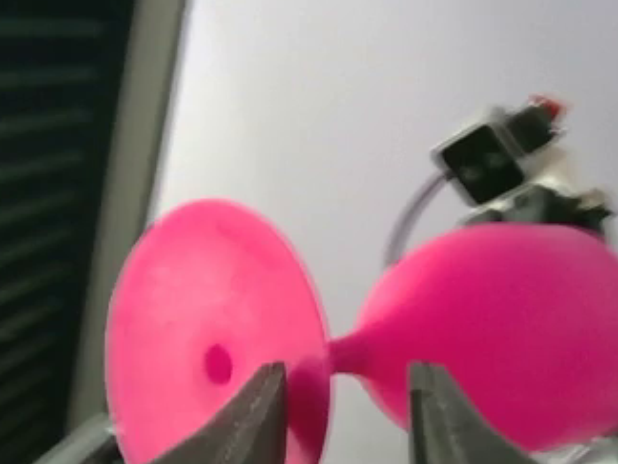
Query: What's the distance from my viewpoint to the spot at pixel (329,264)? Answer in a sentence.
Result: In this image, the depth of the spot at pixel (329,264) is roughly 86 cm.
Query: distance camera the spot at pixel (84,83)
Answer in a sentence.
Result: From the lens, the spot at pixel (84,83) is about 282 cm away.
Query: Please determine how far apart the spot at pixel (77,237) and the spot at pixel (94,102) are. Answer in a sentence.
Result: The distance of the spot at pixel (77,237) from the spot at pixel (94,102) is about 51 cm.
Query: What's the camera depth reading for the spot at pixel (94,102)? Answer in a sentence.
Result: From where the picture was taken, the spot at pixel (94,102) is about 289 cm away.
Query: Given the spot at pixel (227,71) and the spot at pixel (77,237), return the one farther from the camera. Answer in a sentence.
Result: In terms of distance to the camera, between the spot at pixel (227,71) and the spot at pixel (77,237) the larger belongs to the spot at pixel (77,237).
